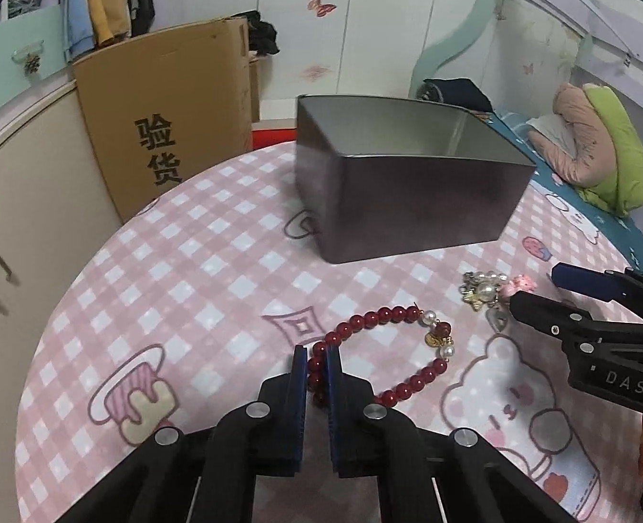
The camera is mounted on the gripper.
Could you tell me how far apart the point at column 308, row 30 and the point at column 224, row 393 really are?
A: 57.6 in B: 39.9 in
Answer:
A: 57.6 in
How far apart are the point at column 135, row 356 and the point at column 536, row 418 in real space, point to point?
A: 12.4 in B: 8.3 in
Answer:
B: 8.3 in
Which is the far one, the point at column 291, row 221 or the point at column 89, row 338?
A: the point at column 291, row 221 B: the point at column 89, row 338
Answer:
A: the point at column 291, row 221
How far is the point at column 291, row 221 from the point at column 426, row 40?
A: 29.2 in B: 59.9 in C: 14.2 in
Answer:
B: 59.9 in
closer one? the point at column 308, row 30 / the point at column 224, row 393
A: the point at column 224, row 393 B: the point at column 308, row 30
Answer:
A: the point at column 224, row 393
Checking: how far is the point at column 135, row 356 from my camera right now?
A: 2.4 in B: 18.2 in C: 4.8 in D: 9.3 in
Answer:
C: 4.8 in
